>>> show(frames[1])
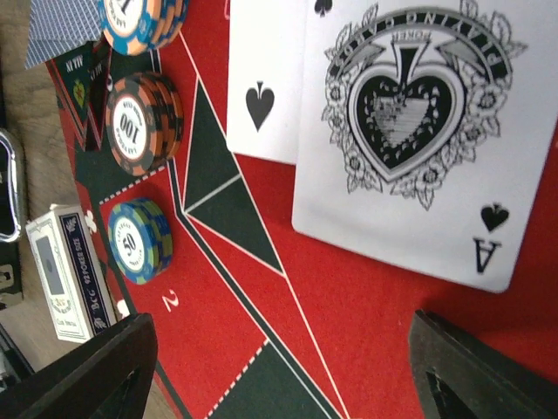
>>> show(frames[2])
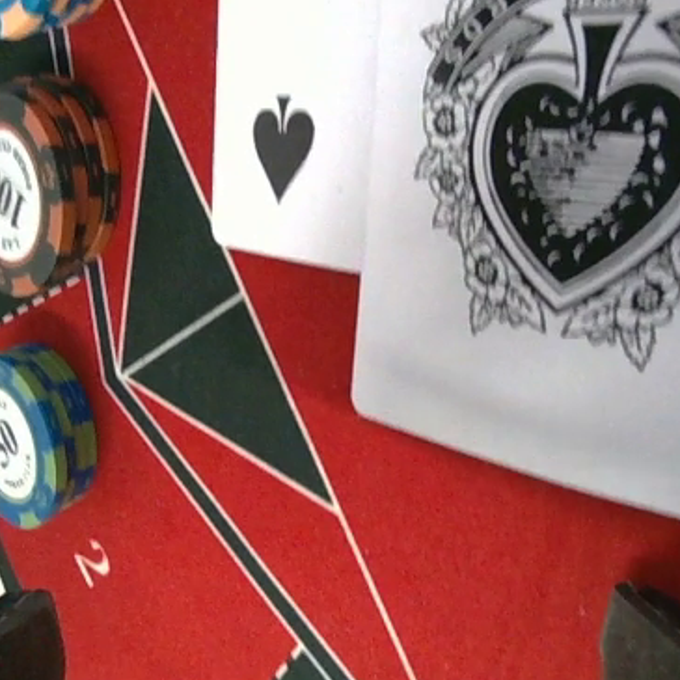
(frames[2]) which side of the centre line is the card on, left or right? right
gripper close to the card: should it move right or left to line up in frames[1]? right
